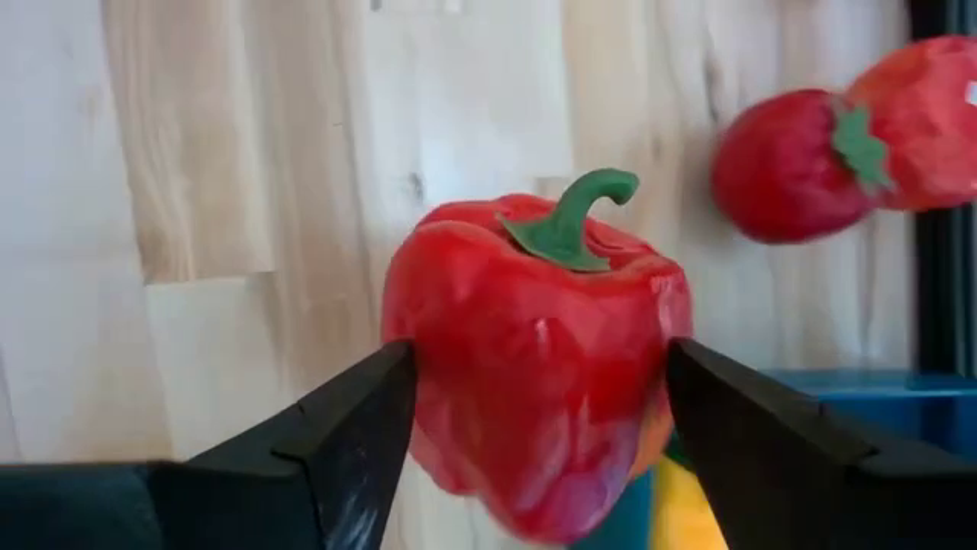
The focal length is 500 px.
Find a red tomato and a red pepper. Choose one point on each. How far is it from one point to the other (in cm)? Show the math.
Red tomato: pixel (918, 89), depth: about 22.3 cm
Red pepper: pixel (538, 303), depth: about 9.6 cm
Gap across the image: about 20.5 cm
Depth gap = 22.3 - 9.6 = 12.7 cm
Distance = sqrt(gap across the image^2 + depth gap^2) = sqrt(20.5^2 + 12.7^2) = 24.1 cm
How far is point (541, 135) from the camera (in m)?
0.221
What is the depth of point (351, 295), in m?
0.198
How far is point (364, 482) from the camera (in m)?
0.076
